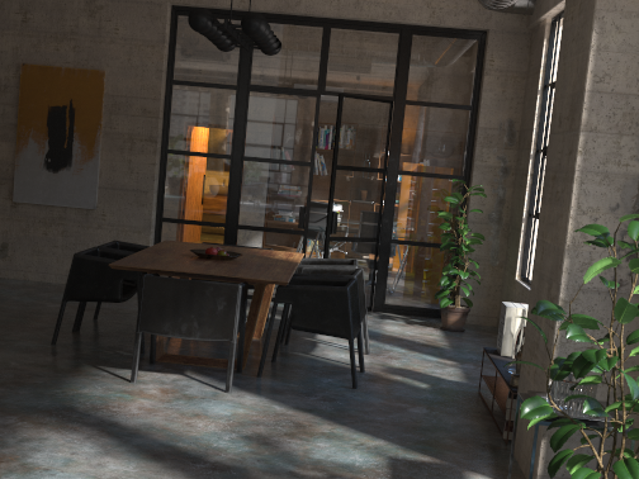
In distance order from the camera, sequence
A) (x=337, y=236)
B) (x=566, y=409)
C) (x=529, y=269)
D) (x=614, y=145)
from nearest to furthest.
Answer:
(x=566, y=409)
(x=614, y=145)
(x=529, y=269)
(x=337, y=236)

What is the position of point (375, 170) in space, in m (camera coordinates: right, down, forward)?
(0.61, -0.74, 12.25)

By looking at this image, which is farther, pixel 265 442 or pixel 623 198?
pixel 265 442

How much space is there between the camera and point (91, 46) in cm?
1214

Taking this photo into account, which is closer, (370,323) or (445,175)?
(370,323)

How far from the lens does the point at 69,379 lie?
24.8ft

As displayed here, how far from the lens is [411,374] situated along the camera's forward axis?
29.4 feet

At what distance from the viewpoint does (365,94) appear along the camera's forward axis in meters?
12.3

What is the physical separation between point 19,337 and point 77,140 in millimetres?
3784

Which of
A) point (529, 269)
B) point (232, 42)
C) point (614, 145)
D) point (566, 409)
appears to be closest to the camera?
point (566, 409)

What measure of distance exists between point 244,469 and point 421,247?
686 cm

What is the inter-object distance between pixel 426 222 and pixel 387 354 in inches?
115

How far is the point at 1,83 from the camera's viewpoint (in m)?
12.2

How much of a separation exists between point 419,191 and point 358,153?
0.85m

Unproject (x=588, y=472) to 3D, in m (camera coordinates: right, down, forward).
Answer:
(1.14, 0.98, 4.76)

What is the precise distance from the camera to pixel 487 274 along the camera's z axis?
12174mm

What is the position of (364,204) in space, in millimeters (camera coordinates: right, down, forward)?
(482, -372, 12204)

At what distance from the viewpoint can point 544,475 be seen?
233 inches

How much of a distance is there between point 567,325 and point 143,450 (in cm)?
245

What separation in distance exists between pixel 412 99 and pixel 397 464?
22.0 ft

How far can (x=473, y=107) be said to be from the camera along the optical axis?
12.3 metres

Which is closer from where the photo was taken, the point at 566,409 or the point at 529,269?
the point at 566,409

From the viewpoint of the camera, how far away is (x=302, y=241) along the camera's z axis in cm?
1245
